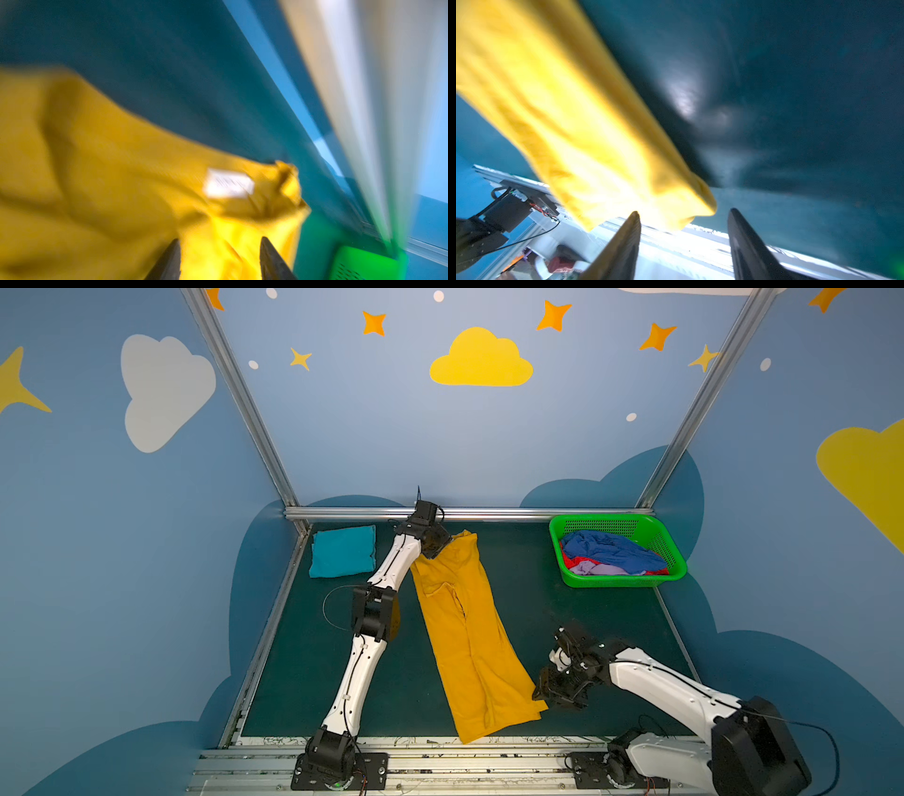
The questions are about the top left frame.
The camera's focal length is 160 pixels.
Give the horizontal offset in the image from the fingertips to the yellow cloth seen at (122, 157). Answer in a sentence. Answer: The arm's lateral step to align the jaws with the yellow cloth seen at (122, 157) is 51 mm left.
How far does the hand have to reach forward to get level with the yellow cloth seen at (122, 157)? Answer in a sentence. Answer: For the fingertips to be even with the yellow cloth seen at (122, 157), the arm must advance 9 mm.
